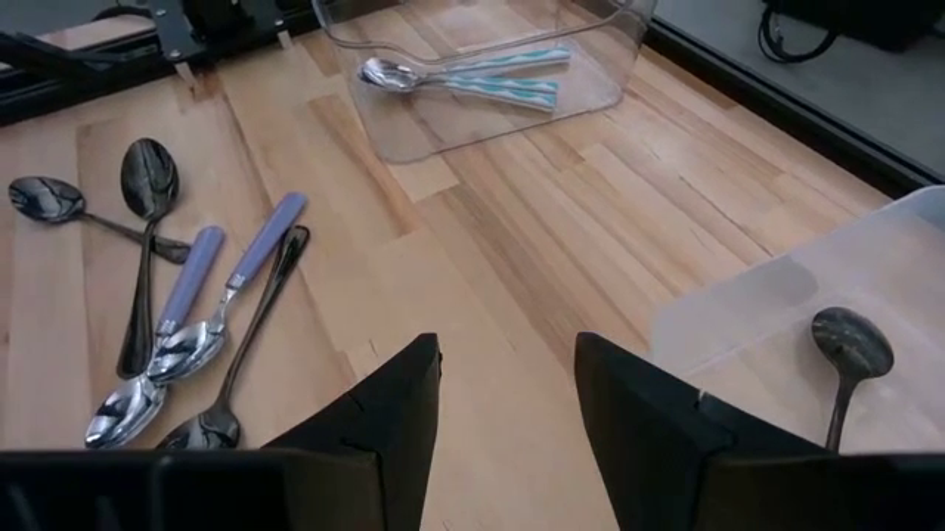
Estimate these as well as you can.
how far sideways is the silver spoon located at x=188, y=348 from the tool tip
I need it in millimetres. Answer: 179 millimetres to the left
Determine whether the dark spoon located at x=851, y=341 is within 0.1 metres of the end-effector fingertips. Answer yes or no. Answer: no
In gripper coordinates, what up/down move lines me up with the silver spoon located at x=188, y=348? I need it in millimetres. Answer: 90 millimetres down
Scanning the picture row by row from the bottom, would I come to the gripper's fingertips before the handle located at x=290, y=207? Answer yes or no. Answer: yes
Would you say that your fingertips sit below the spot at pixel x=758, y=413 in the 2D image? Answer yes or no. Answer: no
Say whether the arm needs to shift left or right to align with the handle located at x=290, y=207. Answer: left
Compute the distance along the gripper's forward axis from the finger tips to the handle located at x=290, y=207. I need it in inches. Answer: around 10.3 inches
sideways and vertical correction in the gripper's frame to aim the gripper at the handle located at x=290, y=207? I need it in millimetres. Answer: 147 millimetres to the left, 29 millimetres down
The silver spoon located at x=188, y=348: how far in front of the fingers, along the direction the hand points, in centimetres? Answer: around 15.4 centimetres
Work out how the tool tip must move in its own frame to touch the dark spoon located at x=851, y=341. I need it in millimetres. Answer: 202 millimetres to the right, 75 millimetres down, 136 millimetres forward
